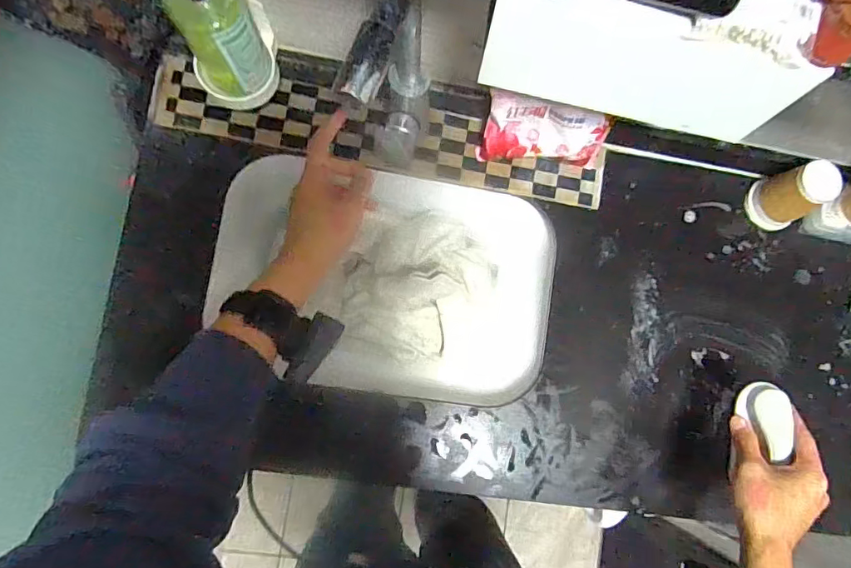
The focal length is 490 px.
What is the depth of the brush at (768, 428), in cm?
55.3
